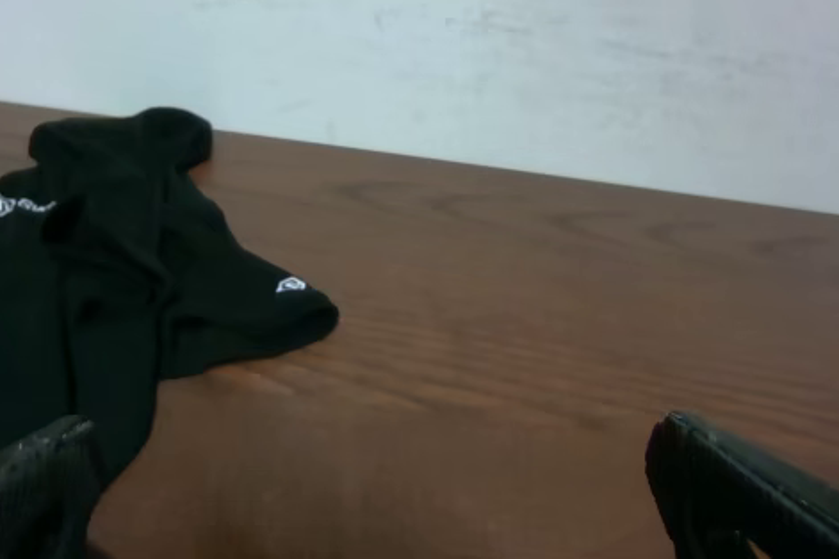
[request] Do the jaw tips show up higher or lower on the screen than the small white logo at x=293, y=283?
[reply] lower
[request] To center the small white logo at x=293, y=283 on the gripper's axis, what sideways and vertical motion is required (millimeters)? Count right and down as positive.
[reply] (-55, 118)
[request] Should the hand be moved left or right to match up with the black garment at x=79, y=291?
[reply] left
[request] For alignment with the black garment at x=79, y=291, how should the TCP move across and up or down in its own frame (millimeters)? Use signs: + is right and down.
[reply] (-164, 92)
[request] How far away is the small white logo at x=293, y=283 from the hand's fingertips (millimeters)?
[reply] 285
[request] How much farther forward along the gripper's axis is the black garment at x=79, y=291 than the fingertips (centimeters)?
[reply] 20.0
